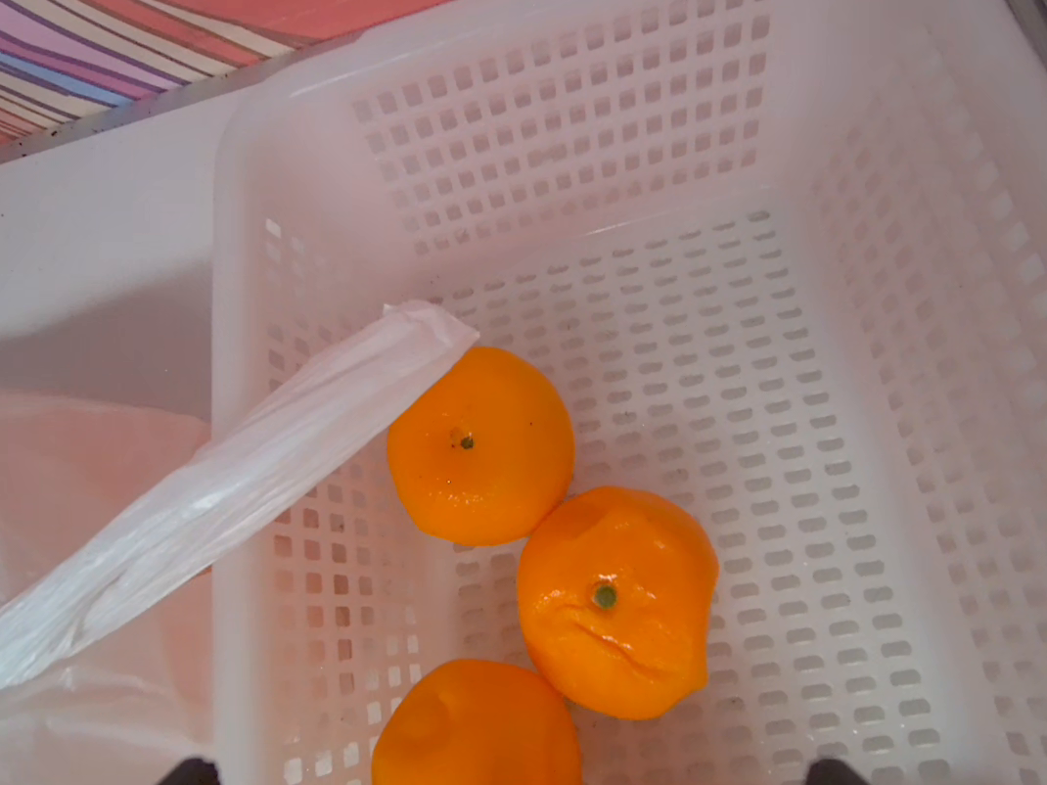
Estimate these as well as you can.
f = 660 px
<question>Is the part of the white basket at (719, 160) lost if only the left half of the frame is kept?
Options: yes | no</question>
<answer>yes</answer>
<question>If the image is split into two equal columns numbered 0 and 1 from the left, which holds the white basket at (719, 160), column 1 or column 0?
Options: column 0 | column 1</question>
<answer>column 1</answer>
